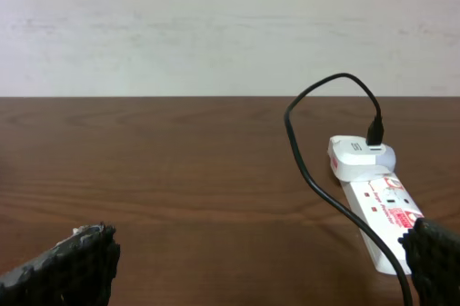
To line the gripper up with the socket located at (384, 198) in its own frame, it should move 13.6 centimetres right and 11.1 centimetres down.
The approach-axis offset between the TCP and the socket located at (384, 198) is 18.7 centimetres.
